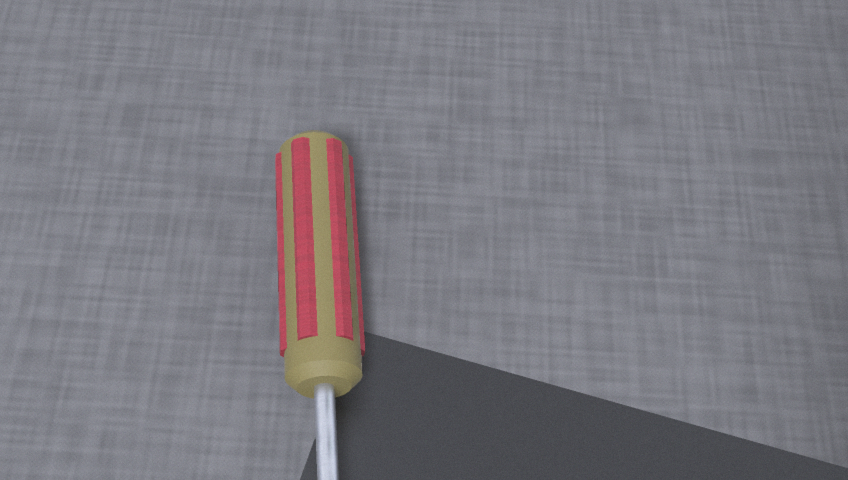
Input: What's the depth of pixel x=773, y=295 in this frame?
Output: 36.0 cm from the camera.
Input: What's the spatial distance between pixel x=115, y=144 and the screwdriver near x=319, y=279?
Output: Roughly 8.9 cm in a straight line.
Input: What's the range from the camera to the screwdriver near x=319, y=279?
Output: 33.0 cm, roughly.
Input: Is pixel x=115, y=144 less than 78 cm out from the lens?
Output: yes
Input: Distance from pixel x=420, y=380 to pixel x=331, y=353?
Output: It comes to 3.2 cm.
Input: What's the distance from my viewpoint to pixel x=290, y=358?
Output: The depth is 32.2 cm.
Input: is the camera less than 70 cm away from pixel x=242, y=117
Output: yes
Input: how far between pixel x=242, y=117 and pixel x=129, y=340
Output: I'd say 8.1 cm.
